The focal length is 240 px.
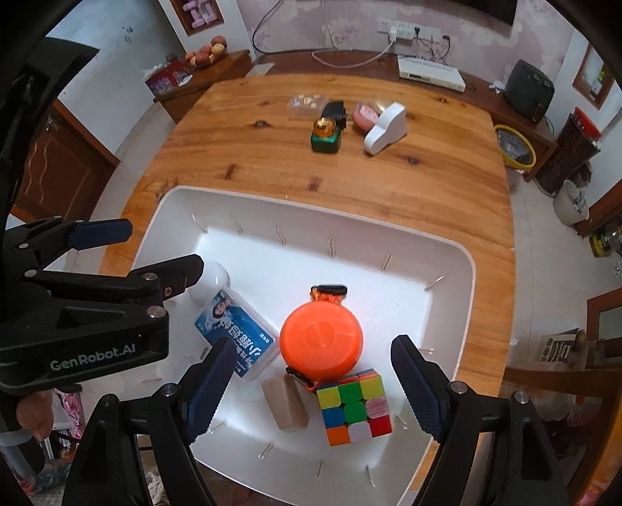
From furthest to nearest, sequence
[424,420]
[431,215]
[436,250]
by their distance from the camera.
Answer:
[431,215] → [436,250] → [424,420]

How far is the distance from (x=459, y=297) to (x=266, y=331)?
0.173m

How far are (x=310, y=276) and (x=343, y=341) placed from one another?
88 millimetres

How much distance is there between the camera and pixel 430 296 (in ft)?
0.765

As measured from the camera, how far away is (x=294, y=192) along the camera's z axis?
0.963 ft

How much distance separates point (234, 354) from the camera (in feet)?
0.347

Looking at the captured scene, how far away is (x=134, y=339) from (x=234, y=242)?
23.1cm

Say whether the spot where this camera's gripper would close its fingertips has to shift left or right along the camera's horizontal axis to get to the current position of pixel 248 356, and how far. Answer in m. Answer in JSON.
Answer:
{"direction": "left", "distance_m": 0.063}

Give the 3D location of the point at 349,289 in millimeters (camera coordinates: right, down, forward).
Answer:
(36, 15, 250)

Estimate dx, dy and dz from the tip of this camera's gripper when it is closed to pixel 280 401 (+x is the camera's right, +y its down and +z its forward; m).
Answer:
(-0.031, 0.076, 0.063)

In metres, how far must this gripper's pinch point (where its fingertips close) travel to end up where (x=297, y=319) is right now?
0.082

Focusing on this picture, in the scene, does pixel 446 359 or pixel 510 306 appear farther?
pixel 510 306

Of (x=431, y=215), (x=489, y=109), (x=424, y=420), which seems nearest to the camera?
(x=424, y=420)

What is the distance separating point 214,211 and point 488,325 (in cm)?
33.8

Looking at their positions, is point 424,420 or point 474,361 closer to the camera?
point 424,420

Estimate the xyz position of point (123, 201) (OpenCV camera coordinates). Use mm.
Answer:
(-1412, -541, 1287)

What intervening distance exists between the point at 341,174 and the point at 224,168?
178mm

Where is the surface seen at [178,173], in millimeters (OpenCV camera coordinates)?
(-236, -176, 339)

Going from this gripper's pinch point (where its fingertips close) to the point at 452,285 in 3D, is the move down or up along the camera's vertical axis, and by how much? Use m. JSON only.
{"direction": "up", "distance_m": 0.027}

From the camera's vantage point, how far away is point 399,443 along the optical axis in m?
0.176

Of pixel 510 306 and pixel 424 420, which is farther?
pixel 510 306

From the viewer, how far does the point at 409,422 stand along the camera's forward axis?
6.97 inches

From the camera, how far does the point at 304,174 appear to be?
300mm

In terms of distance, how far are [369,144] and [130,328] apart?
31.6 centimetres

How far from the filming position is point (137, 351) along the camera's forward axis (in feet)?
0.216

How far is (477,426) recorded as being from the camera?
1.99 inches

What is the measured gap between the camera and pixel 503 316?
8.61 inches
